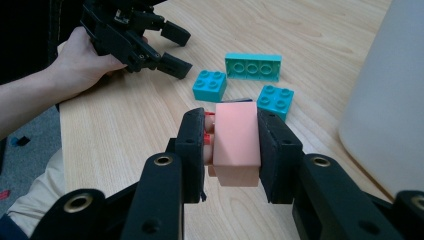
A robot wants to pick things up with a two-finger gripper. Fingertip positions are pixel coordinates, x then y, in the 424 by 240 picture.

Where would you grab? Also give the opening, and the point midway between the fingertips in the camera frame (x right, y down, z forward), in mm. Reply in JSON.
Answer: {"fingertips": [[219, 71], [288, 78]], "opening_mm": 85, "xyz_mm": [49, -55, 263]}

